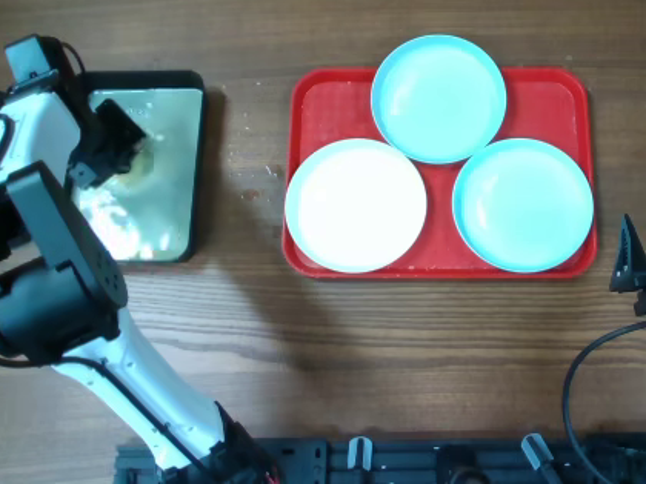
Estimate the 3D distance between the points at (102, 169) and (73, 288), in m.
0.384
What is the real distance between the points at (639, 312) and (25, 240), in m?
0.564
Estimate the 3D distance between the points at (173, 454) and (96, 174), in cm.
37.3
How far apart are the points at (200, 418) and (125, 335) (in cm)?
14.4
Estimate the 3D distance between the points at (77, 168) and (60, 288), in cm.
39.1
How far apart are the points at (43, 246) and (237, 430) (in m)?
0.295
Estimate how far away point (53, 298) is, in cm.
50.4
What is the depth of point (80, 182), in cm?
84.6
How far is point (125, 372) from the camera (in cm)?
57.1
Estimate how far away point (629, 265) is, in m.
0.692
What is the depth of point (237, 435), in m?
0.700
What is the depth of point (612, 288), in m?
0.731
